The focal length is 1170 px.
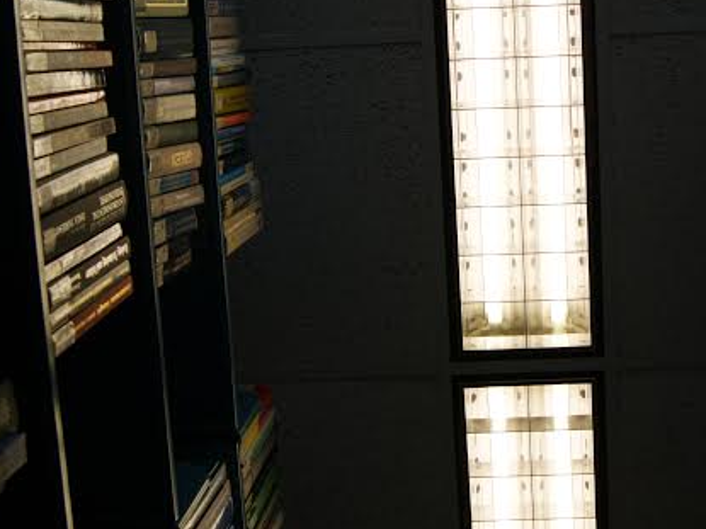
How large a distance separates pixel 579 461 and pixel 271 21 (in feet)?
4.66

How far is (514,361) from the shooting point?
3088 millimetres

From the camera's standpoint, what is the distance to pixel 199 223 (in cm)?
230

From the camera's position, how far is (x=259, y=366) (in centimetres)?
319

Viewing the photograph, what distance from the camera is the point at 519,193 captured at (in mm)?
3007

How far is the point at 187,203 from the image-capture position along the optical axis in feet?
7.13

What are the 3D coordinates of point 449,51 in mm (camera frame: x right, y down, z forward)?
(244, -538, 2932)

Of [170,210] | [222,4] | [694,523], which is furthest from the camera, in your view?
[694,523]

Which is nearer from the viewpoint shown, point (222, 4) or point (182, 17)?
point (182, 17)

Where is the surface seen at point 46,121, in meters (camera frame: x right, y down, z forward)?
(-0.40, -0.19, 1.59)

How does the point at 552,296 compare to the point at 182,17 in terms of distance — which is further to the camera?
the point at 552,296

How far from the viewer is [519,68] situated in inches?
115

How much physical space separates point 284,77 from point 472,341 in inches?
33.4

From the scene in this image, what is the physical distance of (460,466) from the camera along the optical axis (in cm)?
319

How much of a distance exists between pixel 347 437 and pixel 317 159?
2.48 ft

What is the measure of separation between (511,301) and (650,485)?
0.62 meters

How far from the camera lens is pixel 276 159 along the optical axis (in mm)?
3030

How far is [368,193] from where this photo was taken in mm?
3014

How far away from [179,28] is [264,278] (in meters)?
1.06

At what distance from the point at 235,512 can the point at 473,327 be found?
2.92ft

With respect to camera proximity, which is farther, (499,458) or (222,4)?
(499,458)

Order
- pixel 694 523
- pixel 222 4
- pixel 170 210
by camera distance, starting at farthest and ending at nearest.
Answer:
1. pixel 694 523
2. pixel 222 4
3. pixel 170 210

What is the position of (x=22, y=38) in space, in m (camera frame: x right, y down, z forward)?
(-0.38, -0.26, 1.40)
